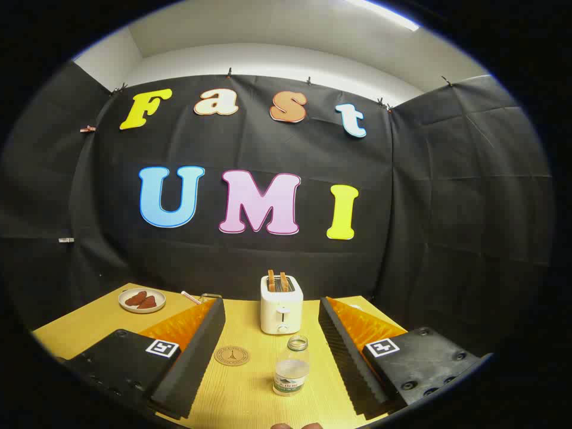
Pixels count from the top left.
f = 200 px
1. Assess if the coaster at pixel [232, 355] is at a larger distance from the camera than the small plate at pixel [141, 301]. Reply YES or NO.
NO
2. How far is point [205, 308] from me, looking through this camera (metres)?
0.114
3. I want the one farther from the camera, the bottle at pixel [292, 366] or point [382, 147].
point [382, 147]
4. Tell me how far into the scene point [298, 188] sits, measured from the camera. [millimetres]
856
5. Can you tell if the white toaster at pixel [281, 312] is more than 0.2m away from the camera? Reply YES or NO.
YES
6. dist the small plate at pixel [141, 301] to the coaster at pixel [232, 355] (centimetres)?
43.9
